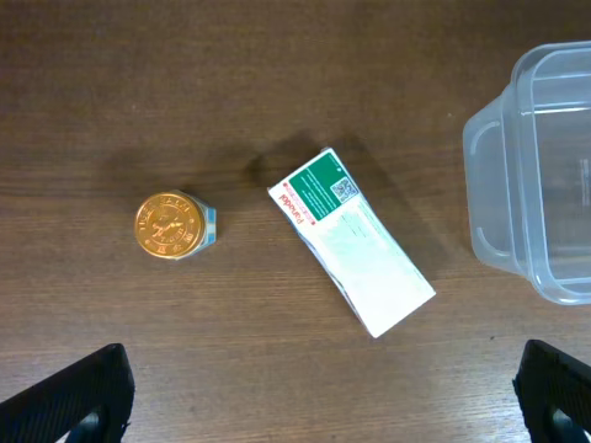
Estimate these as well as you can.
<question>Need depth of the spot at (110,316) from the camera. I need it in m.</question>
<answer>Estimated at 0.292 metres.</answer>
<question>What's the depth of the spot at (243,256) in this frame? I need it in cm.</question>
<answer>About 29.2 centimetres from the camera.</answer>
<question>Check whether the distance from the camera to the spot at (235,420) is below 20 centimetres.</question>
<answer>No</answer>
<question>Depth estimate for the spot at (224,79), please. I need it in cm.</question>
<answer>It's 29.5 centimetres away.</answer>
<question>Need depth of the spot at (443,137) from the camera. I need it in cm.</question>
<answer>29.2 centimetres, roughly.</answer>
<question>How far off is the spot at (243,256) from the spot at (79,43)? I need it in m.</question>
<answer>Around 0.192 metres, point to point.</answer>
